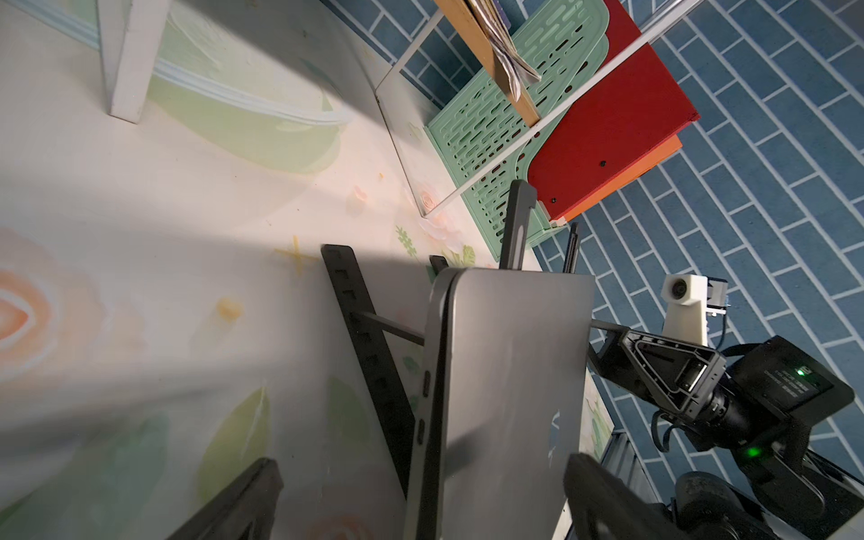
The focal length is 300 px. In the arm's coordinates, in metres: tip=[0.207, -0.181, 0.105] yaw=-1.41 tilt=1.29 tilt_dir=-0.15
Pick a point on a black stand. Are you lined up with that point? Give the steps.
Black stand: at (369, 356)
Spot straight below the gripper: (422, 460)
Error right in the image ≈ 0.041 m (measured in the arm's xy plane; from this camera angle, the point appears left of the landing spot)
Error up in the image ≈ 0.083 m
Image right, in the arm's axes = (cos(yaw), sin(yaw)) = (cos(-1.41), sin(-1.41)) = (0.160, -0.987)
Image up, in the arm's axes = (-sin(yaw), cos(yaw)) = (0.987, 0.160)
Move = error right × image right + error up × image up = 0.041 × (0.160, -0.987) + 0.083 × (0.987, 0.160) = (0.088, -0.027) m
Target = tip + move = (0.207, -0.181) + (0.088, -0.027) = (0.295, -0.208) m
Distance to move = √(0.088² + (-0.027)²) = 0.092 m
Lined up (within 0.02 m)? 0.092 ≥ 0.02, so no
